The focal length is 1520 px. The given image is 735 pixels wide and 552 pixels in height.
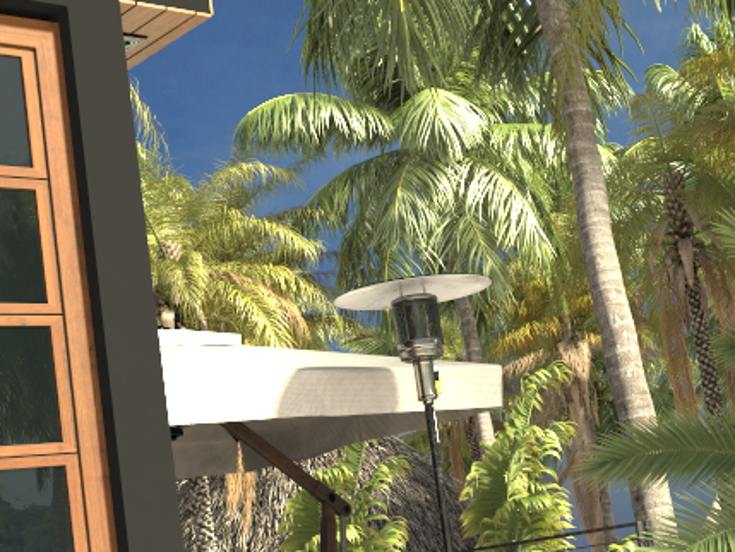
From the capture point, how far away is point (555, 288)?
24125 millimetres

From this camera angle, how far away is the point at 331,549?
813 cm

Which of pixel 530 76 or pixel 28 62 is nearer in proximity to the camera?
pixel 28 62

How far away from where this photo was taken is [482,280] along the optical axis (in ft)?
22.1

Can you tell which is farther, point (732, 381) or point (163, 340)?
point (732, 381)

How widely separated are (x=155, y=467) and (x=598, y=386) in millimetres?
42809

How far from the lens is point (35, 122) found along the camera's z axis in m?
5.18

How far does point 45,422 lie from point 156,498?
42 cm

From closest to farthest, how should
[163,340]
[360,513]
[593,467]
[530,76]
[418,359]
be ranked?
[418,359], [163,340], [593,467], [360,513], [530,76]

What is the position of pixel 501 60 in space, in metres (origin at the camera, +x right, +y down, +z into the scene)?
(1.59, -2.55, 18.10)

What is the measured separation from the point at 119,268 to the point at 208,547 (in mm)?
19277

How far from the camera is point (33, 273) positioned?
5051mm

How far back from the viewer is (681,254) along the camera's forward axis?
23766 mm

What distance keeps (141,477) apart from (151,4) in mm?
1656

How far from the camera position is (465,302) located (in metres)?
32.6

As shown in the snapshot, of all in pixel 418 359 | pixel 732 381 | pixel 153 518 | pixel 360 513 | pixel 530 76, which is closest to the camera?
pixel 153 518

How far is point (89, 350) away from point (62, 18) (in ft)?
3.69

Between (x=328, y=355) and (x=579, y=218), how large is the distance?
27.0 feet

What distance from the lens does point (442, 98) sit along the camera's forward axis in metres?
30.0

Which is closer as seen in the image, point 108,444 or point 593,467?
point 108,444

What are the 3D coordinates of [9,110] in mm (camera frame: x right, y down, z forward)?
(-1144, -530, 5141)

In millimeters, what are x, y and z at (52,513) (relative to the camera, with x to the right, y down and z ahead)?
(-975, 744, 4887)

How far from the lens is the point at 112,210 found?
5.17m
